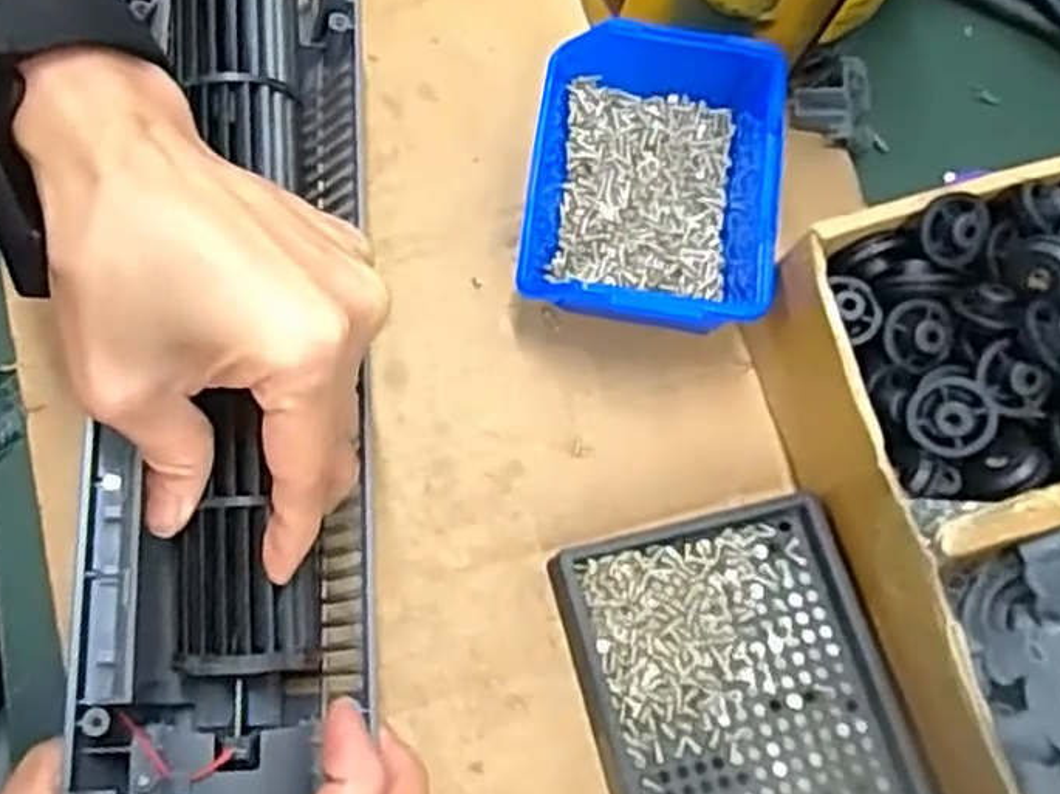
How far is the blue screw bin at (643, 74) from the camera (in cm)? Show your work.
Edges: (651, 24), (651, 324)
Real size ≈ 11.0 cm
Size in the image = 324 - 24 = 300 px
Focal length ≈ 1040 px
Depth = focal length * real size / size in the image = 1040 * 11.0 / 300 = 38.1 cm
